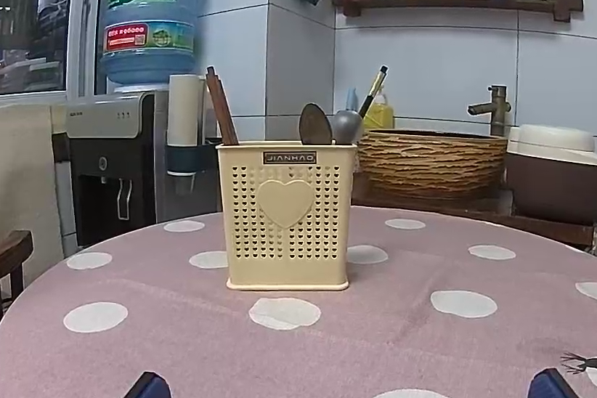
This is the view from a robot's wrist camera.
Operator: What would you say the width of the cream perforated utensil holder near (285,193) is? Tell me briefly.
Robot: Around 13.0 centimeters across.
